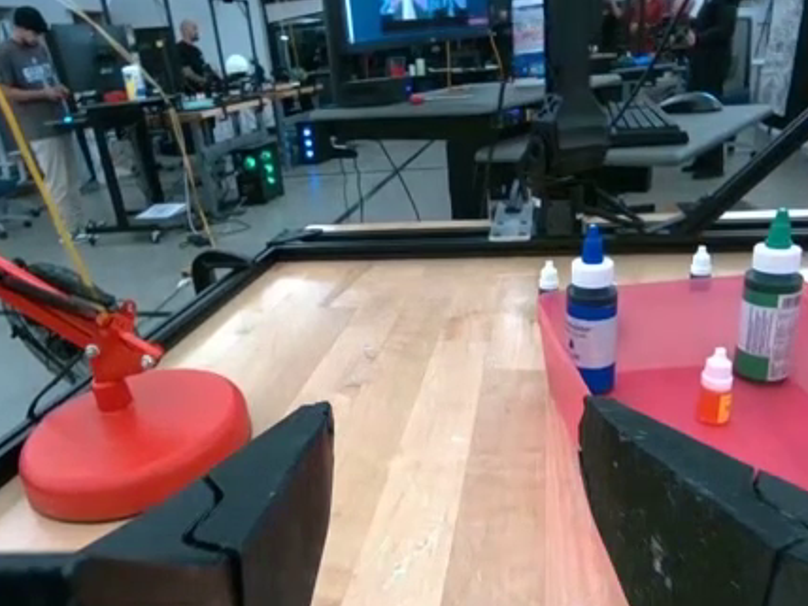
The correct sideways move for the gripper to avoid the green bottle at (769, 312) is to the left.
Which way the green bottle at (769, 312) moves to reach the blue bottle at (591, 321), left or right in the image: left.
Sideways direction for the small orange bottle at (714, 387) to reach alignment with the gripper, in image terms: left.
